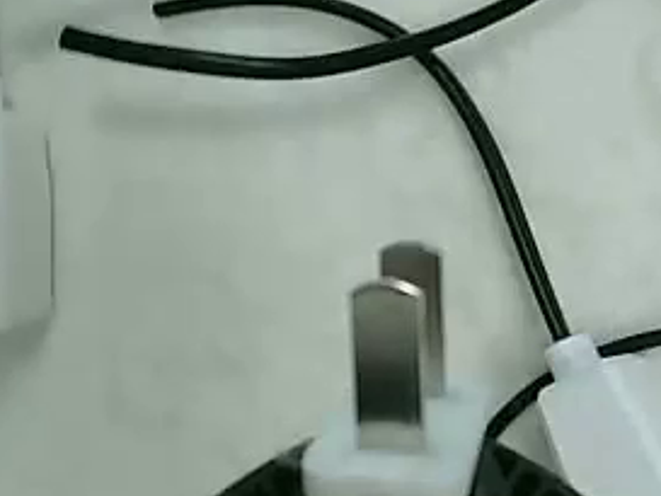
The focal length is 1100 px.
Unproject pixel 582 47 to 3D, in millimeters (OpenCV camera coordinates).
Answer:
(51, -41, 224)

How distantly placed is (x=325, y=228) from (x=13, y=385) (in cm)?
10.5

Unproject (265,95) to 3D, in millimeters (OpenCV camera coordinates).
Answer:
(-15, -34, 254)

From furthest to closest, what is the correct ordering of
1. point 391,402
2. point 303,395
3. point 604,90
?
point 303,395 > point 604,90 > point 391,402

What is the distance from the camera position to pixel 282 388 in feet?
0.87

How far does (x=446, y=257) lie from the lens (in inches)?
9.51

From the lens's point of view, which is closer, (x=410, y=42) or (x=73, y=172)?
(x=410, y=42)

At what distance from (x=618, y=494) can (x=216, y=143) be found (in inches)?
4.76

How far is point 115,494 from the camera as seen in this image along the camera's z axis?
0.29 metres

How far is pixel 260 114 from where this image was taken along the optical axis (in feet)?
0.84

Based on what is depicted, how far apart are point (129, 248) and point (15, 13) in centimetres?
6.3

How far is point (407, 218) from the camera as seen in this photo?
0.803ft

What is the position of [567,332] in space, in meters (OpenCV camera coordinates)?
(0.050, 0.018, 0.228)

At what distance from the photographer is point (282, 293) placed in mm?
260

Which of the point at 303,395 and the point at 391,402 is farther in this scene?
the point at 303,395

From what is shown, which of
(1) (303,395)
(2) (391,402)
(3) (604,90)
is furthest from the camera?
(1) (303,395)

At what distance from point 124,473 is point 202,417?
0.099 ft

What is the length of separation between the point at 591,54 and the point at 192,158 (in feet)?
0.32

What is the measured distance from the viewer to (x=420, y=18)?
0.24 metres

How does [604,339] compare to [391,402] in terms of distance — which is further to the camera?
[604,339]

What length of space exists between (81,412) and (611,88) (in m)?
0.16

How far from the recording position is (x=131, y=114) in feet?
0.88

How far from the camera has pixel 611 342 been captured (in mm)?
229
